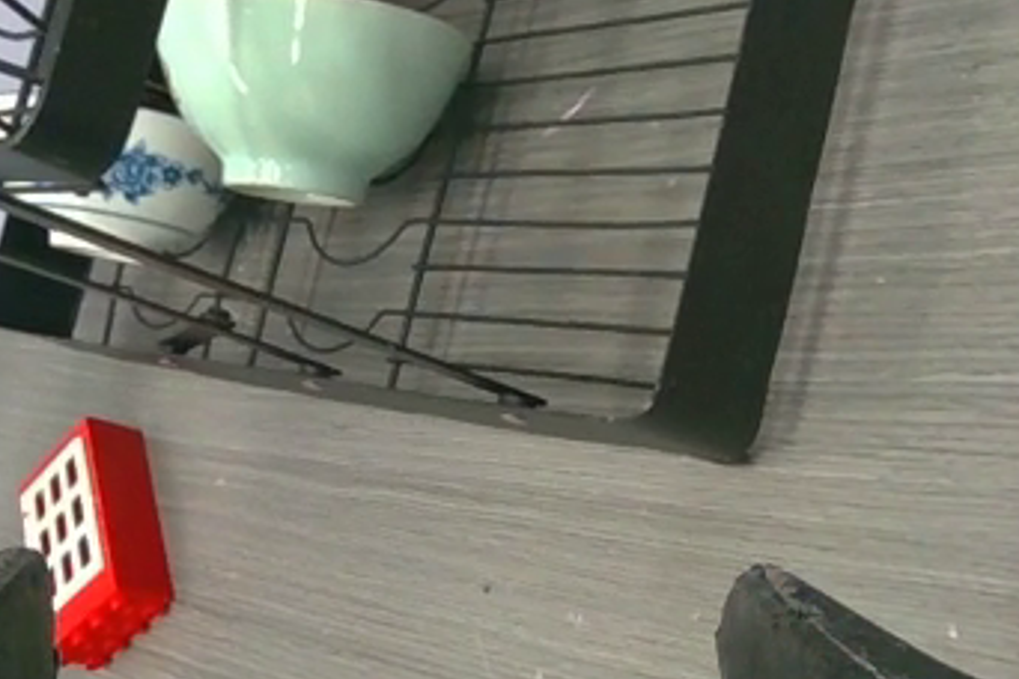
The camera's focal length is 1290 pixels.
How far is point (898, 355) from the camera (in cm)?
35.8
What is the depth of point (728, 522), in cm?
38.5
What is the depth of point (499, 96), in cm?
49.2
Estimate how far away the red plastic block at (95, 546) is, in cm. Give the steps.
Real size ~ 10.4 cm
Endpoints: (73, 432), (116, 651)
Size in pixels = sqrt((116 - 73)**2 + (651 - 432)**2) = 223 px
Depth = focal length * real size / size in pixels = 1290 * 10.4 / 223 = 60.2 cm
